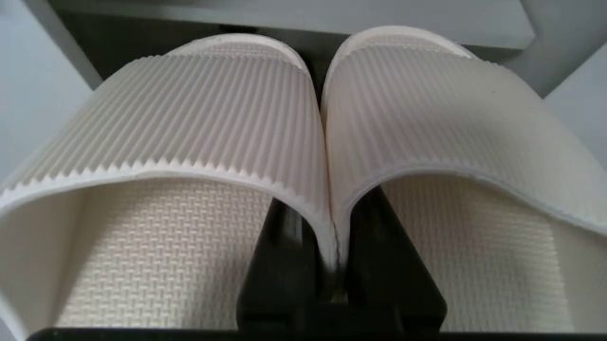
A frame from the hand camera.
[request] Given 7 inches, is the surface at (551, 24) nearer the camera than that? (Y/N)
[reply] N.
